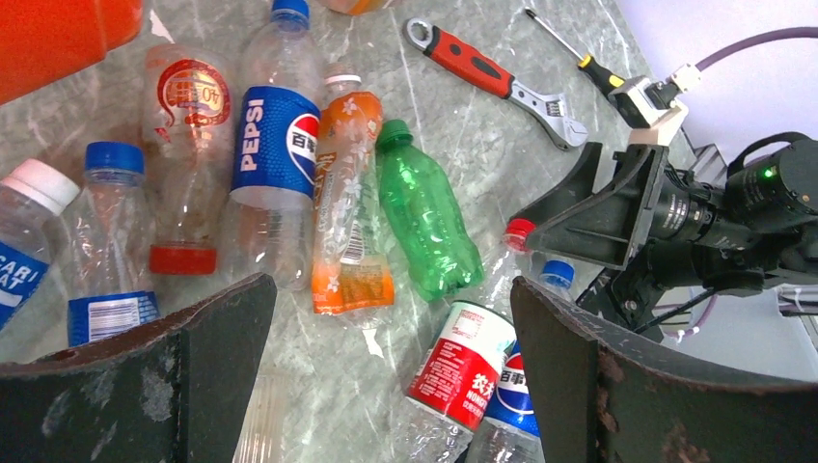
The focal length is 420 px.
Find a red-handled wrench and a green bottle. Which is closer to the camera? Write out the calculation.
Red-handled wrench: pixel (452, 53), depth ~ 43.0 cm
Green bottle: pixel (419, 202), depth ~ 33.5 cm
Compare the depths: 33.5 < 43.0
Answer: green bottle
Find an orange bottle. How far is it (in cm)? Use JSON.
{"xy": [58, 34], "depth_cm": 24.6}
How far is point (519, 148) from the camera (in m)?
0.472
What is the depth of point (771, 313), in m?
0.683
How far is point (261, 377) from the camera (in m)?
0.308
